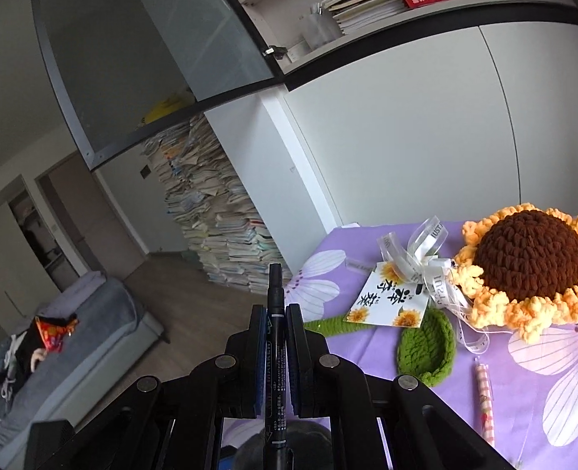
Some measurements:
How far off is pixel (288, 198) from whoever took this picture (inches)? approx. 29.3in
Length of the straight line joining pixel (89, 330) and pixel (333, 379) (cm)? approx. 149.3cm
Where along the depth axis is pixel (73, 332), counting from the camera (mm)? approx. 955mm
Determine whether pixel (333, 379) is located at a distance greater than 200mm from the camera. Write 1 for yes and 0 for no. 0
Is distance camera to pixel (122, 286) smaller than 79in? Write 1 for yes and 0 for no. 1
